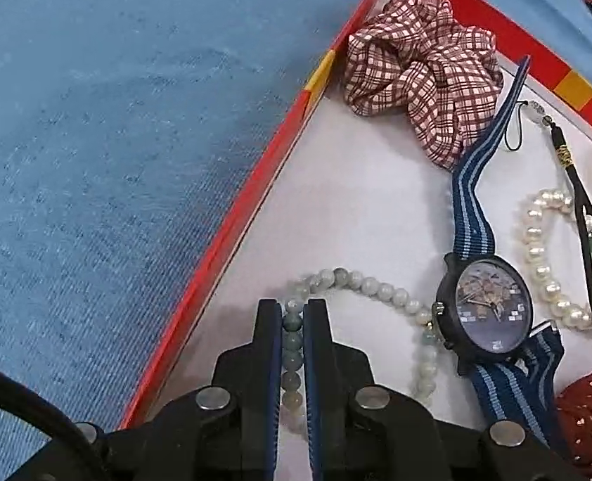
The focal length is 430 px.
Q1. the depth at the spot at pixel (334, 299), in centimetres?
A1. 14.1

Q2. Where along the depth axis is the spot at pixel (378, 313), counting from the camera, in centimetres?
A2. 14.3

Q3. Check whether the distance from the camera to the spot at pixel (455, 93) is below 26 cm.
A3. Yes.

